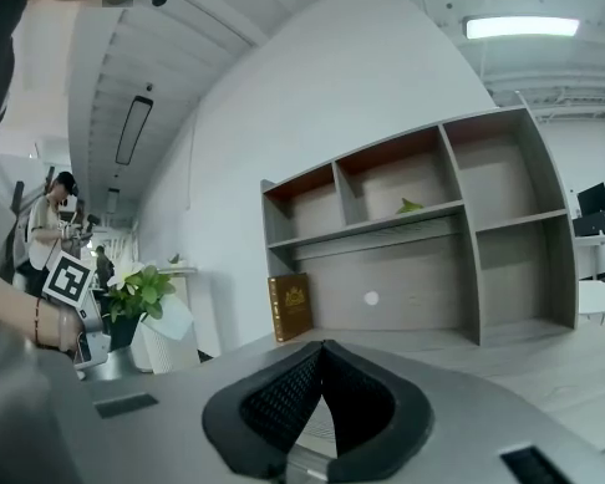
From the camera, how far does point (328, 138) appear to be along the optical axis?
0.717m

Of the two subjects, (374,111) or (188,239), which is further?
(188,239)

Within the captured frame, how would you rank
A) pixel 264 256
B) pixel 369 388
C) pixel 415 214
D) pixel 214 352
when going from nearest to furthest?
1. pixel 369 388
2. pixel 415 214
3. pixel 264 256
4. pixel 214 352

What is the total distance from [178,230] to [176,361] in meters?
1.177

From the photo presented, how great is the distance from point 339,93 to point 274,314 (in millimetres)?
929

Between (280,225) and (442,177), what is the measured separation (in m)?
0.598

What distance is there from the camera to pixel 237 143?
1103 millimetres

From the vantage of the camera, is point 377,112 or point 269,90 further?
point 269,90

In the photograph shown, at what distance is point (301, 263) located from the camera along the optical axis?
741mm

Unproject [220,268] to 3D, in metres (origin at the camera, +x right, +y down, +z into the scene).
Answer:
(-0.509, 0.159, 1.130)

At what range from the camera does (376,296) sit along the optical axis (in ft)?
1.858

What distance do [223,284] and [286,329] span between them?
66.6 centimetres

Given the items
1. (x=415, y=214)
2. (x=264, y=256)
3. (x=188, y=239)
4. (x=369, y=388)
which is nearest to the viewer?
(x=369, y=388)

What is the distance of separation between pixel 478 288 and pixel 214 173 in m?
1.492

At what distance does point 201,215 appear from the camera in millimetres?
1325

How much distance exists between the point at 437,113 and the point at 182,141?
2340 mm

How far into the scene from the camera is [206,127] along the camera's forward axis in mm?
1441

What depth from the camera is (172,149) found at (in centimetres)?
201.5

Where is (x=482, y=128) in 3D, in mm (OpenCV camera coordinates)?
(484, -323, 338)

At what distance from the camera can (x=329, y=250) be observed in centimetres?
66.7

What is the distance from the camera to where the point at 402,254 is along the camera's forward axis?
1.715 ft

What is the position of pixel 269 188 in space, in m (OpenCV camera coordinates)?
(-0.123, -0.197, 0.683)

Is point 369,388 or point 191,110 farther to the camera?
point 191,110
